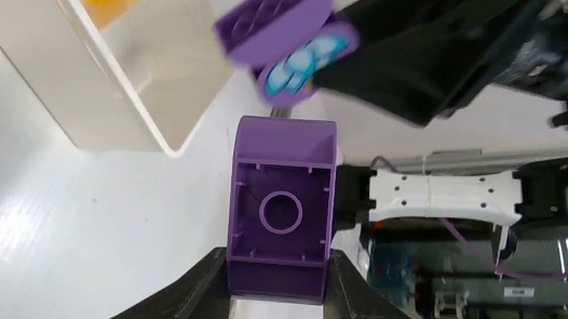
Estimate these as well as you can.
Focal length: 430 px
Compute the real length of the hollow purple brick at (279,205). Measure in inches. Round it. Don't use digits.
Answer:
two inches
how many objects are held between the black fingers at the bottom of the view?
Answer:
one
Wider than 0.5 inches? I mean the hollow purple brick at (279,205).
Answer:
yep
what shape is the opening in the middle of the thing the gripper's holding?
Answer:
round, like a ring
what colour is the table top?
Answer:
white
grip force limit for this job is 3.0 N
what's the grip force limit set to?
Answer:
3.0 N
